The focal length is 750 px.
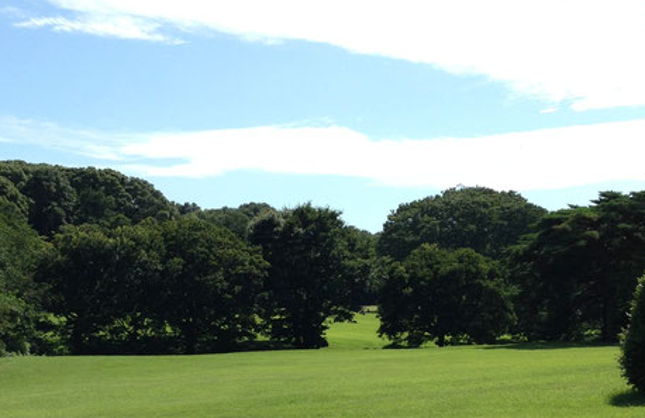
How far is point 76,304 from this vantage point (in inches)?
2392

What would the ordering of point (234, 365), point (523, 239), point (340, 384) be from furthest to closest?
point (523, 239), point (234, 365), point (340, 384)

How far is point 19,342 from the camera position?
54292 millimetres

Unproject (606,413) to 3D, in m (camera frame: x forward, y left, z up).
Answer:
(13.87, -5.10, -3.69)

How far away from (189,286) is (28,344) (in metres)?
13.4

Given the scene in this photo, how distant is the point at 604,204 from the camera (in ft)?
173

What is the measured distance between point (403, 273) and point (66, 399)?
39980mm

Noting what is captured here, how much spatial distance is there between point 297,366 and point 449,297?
28369 millimetres

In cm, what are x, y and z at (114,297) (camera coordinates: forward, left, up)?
(6055, 1713, -733)

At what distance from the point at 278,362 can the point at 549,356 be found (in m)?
14.9

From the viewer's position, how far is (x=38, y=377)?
1441 inches

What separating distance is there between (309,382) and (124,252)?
125ft

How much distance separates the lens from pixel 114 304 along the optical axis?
60.6 meters

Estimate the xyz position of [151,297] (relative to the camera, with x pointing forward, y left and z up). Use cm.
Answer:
(6187, 1437, -746)

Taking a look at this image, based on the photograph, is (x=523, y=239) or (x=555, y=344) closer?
(x=555, y=344)

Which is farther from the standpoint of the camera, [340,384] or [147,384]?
[147,384]

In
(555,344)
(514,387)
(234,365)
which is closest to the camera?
(514,387)

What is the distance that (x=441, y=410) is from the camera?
645 inches

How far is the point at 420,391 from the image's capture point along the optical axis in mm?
20258

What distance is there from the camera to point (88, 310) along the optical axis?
6042cm

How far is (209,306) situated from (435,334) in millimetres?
19008

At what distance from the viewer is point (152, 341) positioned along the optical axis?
62.0 m

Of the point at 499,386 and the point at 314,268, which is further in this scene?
the point at 314,268
